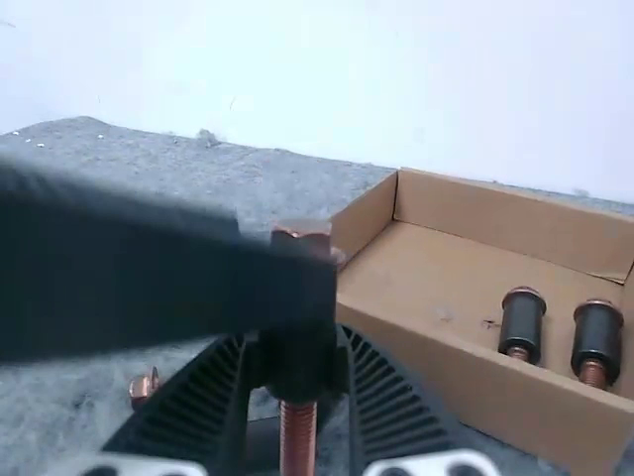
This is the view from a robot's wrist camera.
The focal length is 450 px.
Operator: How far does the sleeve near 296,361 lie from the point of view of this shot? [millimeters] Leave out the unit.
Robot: 106
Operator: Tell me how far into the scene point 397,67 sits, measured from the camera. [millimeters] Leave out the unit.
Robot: 411
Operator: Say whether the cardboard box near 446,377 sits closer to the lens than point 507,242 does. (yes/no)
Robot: Yes
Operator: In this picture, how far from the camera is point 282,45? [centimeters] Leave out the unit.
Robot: 44.8
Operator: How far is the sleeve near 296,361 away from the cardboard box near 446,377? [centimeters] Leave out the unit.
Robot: 9.3
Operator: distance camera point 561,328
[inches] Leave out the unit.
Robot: 9.1
